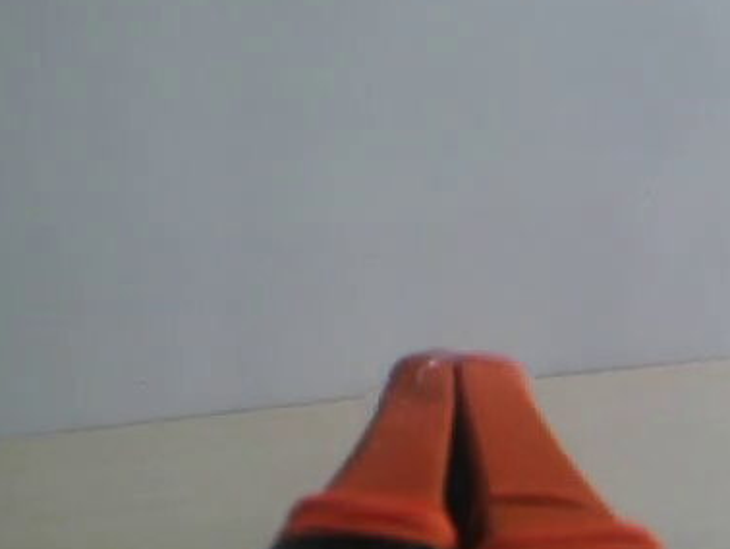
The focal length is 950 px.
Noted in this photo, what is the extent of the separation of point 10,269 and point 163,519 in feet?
0.65

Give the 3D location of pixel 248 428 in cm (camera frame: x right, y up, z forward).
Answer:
(-8.7, -11.4, 74.6)

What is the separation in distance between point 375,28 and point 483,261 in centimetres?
20.7

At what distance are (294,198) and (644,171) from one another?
28.0 cm

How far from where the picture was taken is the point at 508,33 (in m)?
0.68

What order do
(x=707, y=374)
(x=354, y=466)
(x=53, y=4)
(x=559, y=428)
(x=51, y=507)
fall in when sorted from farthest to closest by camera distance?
(x=707, y=374) > (x=559, y=428) > (x=51, y=507) > (x=53, y=4) > (x=354, y=466)

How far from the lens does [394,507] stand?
84mm

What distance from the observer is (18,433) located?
74.0cm

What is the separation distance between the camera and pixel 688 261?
0.79 metres

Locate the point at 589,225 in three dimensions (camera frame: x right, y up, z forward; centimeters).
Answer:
(18.2, 3.9, 75.5)

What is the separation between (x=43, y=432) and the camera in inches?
29.23

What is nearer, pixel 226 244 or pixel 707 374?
pixel 226 244

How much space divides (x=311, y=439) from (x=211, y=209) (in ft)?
0.61

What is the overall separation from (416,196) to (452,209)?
0.03m

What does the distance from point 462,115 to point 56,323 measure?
1.069ft

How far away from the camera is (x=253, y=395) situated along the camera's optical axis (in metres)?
0.76

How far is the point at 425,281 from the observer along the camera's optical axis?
29.48 inches

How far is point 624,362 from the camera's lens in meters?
0.82

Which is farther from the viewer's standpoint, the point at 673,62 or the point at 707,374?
the point at 707,374

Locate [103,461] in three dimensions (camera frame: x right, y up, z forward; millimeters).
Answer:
(-183, -129, 712)

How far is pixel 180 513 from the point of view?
0.66 meters

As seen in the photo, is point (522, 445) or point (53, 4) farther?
point (53, 4)

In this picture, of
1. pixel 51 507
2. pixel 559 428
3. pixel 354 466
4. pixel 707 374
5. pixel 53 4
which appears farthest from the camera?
pixel 707 374
